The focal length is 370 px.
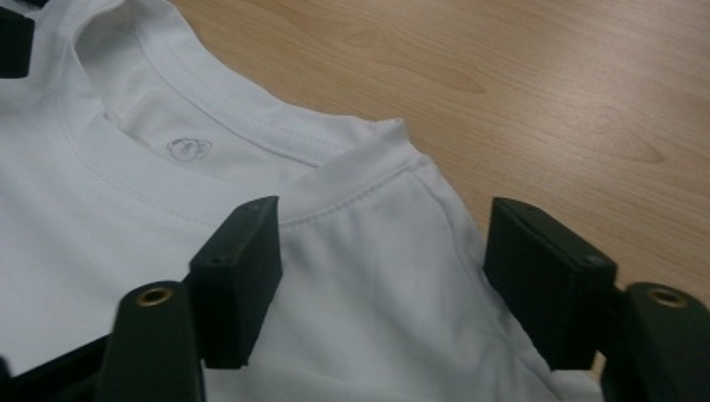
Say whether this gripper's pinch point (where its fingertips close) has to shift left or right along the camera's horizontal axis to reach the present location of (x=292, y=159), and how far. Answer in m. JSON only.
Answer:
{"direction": "left", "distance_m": 0.030}

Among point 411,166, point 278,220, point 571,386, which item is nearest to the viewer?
point 571,386

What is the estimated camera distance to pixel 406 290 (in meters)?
0.09

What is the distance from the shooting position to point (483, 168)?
12.6 cm

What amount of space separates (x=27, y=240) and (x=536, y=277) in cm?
14.1

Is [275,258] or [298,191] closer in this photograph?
[275,258]

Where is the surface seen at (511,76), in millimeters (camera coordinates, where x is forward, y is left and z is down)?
(150, -65, -52)

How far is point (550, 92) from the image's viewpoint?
145mm

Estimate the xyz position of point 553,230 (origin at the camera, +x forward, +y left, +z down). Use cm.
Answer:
(7.4, -4.1, 0.6)

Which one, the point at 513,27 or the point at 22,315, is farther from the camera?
the point at 513,27

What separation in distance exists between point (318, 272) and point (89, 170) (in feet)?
0.31

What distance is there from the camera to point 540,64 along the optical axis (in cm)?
15.4

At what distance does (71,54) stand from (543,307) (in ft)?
0.61

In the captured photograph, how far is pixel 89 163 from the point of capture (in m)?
0.12

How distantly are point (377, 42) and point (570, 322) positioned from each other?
136 millimetres

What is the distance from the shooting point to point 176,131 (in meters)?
0.13

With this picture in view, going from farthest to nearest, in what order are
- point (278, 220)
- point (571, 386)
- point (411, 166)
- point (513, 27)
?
point (513, 27), point (411, 166), point (278, 220), point (571, 386)

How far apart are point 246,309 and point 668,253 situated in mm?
123

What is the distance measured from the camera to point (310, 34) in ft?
0.54

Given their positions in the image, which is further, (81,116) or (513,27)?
(513,27)

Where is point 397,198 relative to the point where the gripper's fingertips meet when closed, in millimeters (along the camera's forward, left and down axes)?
(4, -5, -7)

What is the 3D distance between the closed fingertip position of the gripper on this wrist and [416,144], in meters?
0.04

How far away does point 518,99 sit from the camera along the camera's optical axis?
0.470 ft

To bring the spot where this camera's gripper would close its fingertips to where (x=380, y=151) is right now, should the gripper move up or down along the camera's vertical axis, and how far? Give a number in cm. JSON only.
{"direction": "up", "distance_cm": 2.3}

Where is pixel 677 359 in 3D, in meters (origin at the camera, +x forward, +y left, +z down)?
(0.050, -0.044, 0.022)

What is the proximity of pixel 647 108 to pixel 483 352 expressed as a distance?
125 millimetres

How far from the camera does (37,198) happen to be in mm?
118
